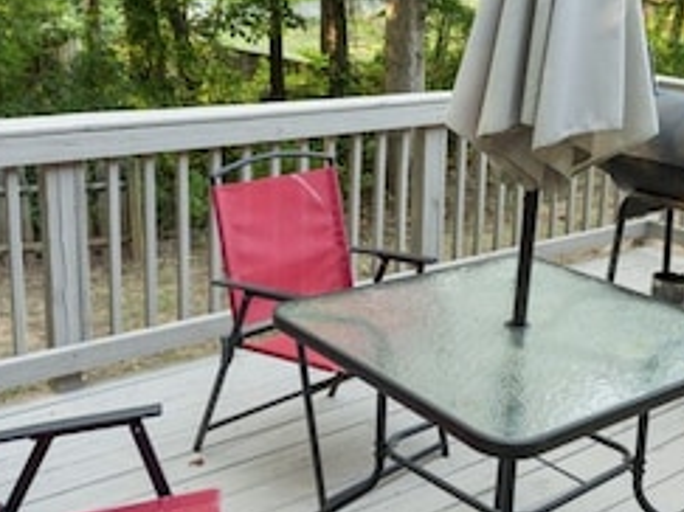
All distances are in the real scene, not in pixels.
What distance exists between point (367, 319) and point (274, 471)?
2.96 feet

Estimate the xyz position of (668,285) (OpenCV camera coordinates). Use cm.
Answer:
(139, 13, 386)

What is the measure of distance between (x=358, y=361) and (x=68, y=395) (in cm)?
181

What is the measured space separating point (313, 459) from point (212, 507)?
883 millimetres

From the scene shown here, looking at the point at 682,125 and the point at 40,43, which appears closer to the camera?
the point at 682,125

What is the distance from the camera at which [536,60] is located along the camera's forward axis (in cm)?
195

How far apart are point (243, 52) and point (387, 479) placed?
22.2 feet

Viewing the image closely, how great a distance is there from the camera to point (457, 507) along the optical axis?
2851 mm

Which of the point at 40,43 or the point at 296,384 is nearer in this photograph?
the point at 296,384

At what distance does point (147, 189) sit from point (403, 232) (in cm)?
134

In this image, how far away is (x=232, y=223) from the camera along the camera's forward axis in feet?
10.4

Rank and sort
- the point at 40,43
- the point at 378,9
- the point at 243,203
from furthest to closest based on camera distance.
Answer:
the point at 378,9, the point at 40,43, the point at 243,203

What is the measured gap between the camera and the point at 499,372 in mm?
2097

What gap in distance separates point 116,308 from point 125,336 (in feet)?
0.54

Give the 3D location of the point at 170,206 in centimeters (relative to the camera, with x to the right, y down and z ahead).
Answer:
(-149, -46, 858)

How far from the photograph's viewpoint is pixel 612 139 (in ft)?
6.69

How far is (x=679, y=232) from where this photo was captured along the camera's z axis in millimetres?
5246

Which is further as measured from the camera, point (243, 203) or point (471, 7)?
point (471, 7)

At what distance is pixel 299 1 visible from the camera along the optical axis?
8.83 m

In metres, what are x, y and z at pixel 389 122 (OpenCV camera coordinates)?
(0.22, -0.58, 4.02)

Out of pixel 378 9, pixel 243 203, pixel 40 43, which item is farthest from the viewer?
pixel 378 9

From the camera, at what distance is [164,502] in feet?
6.71

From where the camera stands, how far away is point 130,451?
10.5 feet
